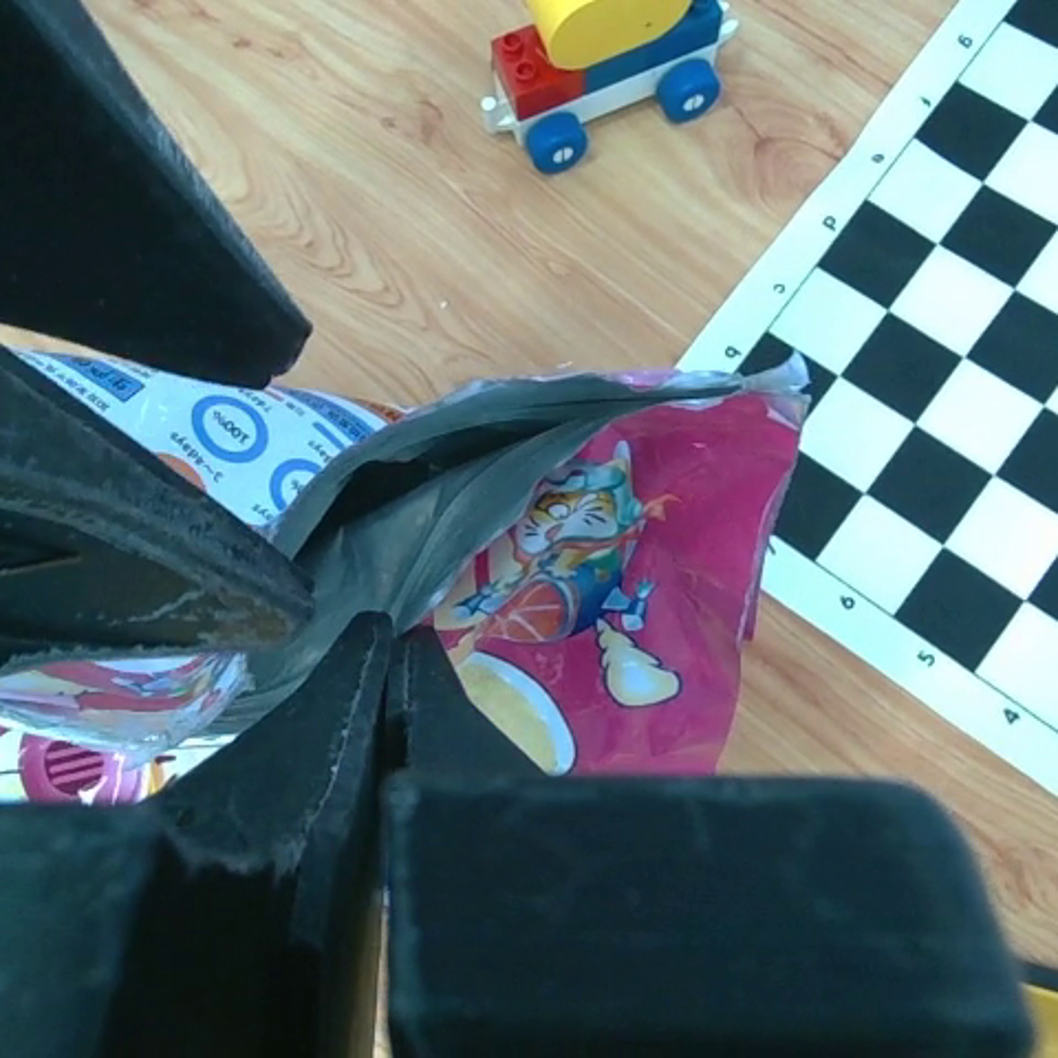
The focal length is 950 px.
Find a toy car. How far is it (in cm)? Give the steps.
Pixel: (607, 54)
Edge pixels: (494, 87), (719, 87)
Span in pixels = 719 − 494 = 225 px
Real span ≈ 10.2 cm
Depth = focal length × real span ÷ span in pixels = 950 × 10.2 ÷ 225 = 43.1 cm
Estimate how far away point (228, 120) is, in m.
0.481
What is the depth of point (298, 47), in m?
0.484
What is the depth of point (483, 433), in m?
0.143
